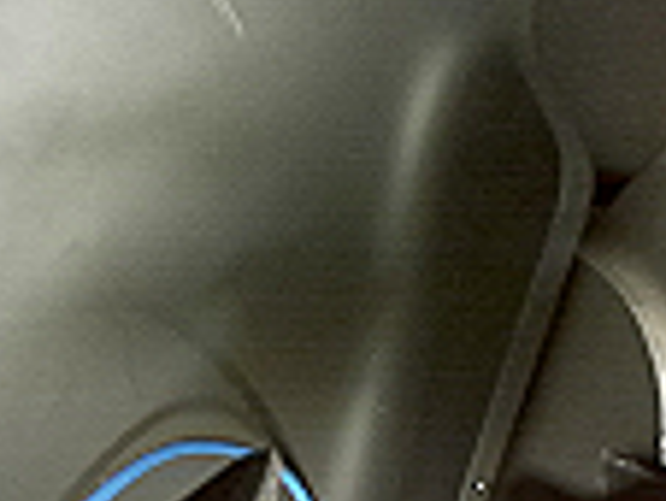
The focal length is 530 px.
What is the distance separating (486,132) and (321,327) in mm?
82

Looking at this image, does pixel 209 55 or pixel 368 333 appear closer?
pixel 209 55

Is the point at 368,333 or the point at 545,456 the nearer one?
the point at 545,456

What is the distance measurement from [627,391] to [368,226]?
0.088 meters

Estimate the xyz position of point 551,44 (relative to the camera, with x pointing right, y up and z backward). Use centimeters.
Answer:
(8.5, 8.1, -20.6)

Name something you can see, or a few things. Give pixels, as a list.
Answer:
- blue cable [173, 450]

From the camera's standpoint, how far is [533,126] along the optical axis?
0.497ft

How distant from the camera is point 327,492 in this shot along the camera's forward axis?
0.191 metres

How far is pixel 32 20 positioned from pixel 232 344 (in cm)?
10.5

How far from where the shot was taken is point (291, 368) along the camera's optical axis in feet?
0.587

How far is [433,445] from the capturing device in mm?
170

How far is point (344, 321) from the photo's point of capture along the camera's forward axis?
17.9 cm

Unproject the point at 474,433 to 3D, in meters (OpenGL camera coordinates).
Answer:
(0.043, -0.056, -0.158)

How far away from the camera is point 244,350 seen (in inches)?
6.83

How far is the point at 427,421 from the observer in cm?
17.2

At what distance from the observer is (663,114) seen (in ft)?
0.741

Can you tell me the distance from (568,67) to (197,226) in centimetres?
15.8
